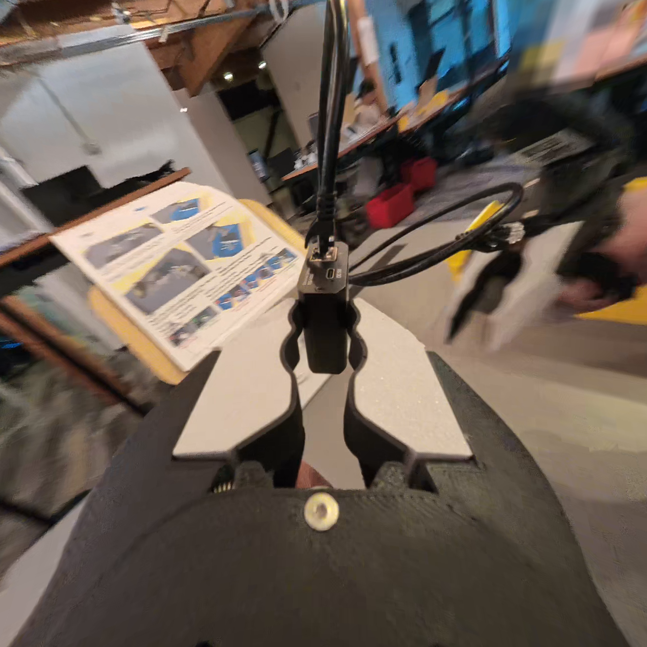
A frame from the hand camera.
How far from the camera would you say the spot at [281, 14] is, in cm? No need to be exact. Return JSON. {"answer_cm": 433}
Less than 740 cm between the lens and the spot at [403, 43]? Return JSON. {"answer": true}
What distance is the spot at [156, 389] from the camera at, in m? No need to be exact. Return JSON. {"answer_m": 2.28}
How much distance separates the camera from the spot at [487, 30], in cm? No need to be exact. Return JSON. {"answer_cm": 434}
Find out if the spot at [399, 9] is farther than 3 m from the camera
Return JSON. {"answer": true}
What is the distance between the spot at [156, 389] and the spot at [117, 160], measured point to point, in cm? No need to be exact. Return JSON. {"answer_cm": 328}
